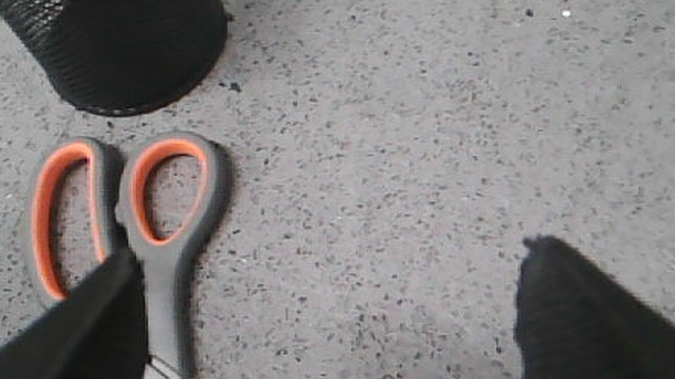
Query: does the scissors fall within 0.1 m of gripper tips
[a] Yes
[b] No
Result: [b]
